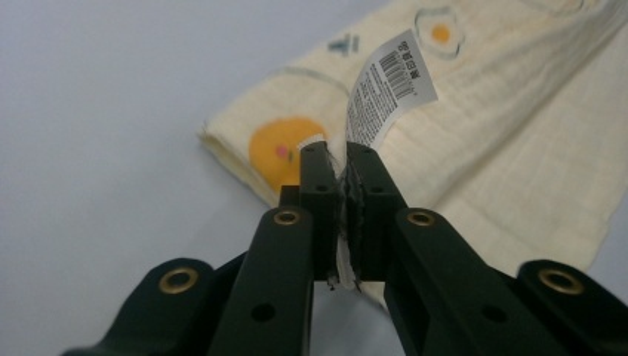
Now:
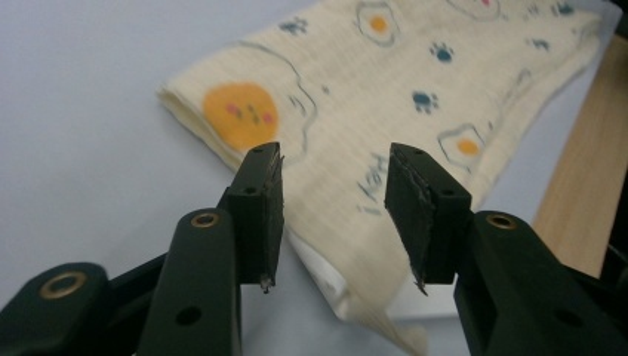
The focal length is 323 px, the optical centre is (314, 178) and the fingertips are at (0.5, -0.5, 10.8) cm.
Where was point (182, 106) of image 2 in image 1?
[226, 151]
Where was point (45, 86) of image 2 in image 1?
[80, 131]
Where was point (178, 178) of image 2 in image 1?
[223, 229]
